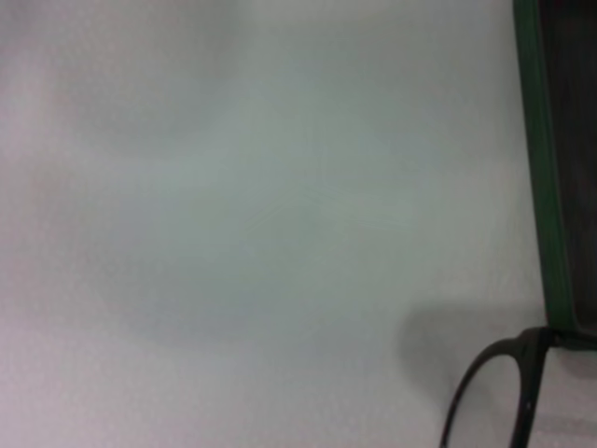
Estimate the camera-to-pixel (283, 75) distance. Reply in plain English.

Its depth is about 277 mm.

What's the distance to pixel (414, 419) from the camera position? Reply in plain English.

The camera is 248 mm from pixel (414, 419).

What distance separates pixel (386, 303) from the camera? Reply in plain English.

It's about 254 mm away.

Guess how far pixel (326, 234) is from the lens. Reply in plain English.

It's roughly 263 mm from the lens.

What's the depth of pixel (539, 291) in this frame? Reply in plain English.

It's roughly 254 mm from the lens.

